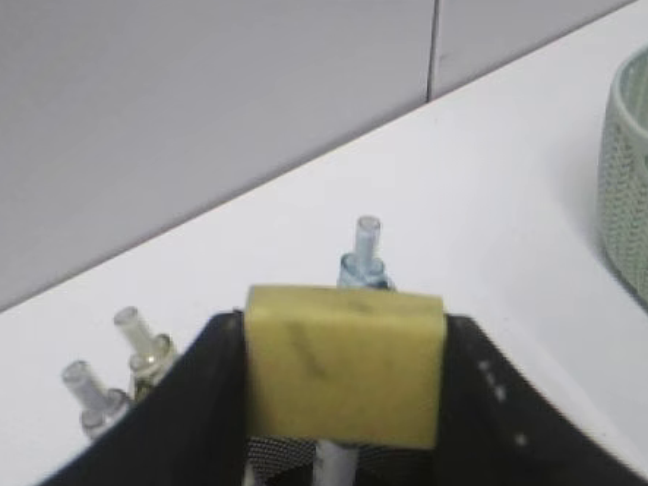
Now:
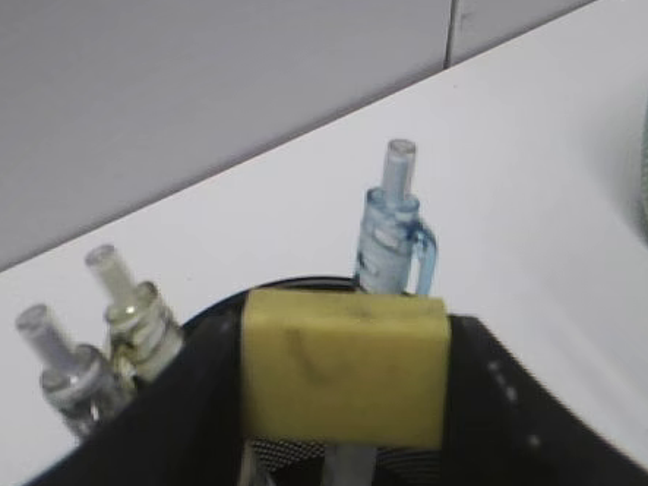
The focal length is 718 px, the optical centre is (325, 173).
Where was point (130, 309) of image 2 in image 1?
[151, 359]
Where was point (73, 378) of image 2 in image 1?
[108, 418]
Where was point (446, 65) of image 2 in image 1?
[428, 99]
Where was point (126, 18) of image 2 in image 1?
[134, 79]
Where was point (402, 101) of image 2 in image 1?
[386, 135]
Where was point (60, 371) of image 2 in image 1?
[96, 411]
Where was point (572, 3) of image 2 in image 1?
[543, 37]
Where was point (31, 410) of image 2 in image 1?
[57, 429]
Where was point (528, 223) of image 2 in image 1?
[499, 249]
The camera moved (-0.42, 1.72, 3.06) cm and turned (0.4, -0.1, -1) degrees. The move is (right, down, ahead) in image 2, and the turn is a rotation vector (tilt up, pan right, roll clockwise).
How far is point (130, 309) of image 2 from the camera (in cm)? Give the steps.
In image 1: (151, 359)
Lens distortion: small
Corrected for the turn = (151, 359) rotated by (-0.4, 0.1, 1) degrees = (149, 361)
Parallax in y = 361 − 309 = 52 px
Pixels from centre = 361 − 173 = 188 px
Depth = (focal length × move down − pixels from centre × move ahead) ÷ parallax = (718 × 1.72 − 188 × 3.06) ÷ 52 = (1234.96 − 575.28) ÷ 52 = 659.68 ÷ 52 = 12.7 cm
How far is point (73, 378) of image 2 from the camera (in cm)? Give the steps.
In image 1: (108, 418)
Lens distortion: small
Corrected for the turn = (108, 418) rotated by (-0.4, 0.1, 1) degrees = (105, 420)
Parallax in y = 420 − 378 = 42 px
Pixels from centre = 420 − 173 = 247 px
Depth = (focal length × move down − pixels from centre × move ahead) ÷ parallax = (718 × 1.72 − 247 × 3.06) ÷ 42 = (1234.96 − 755.82) ÷ 42 = 479.14 ÷ 42 = 11.4 cm
